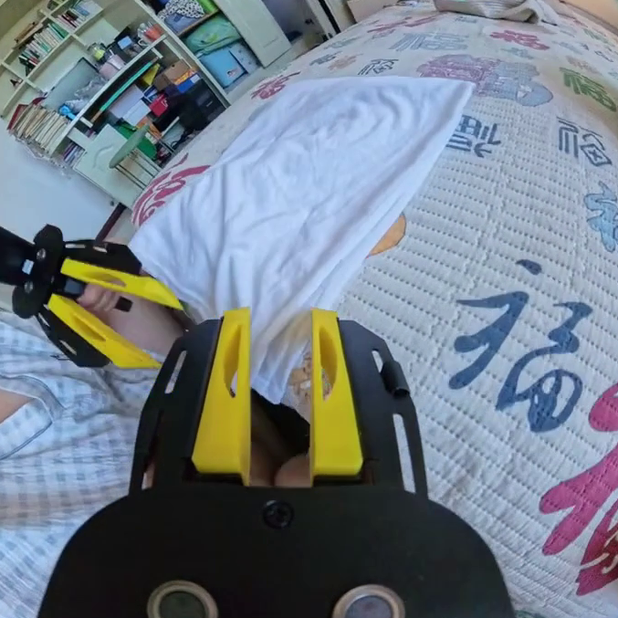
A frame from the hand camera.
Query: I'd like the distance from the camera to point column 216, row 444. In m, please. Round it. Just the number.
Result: 0.06
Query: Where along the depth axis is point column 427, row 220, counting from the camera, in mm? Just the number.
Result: 182
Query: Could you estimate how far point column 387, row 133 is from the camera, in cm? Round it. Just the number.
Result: 23
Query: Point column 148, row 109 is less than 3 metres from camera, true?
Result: yes
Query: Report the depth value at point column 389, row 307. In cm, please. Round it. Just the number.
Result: 17
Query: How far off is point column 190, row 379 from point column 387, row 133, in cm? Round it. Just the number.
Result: 28
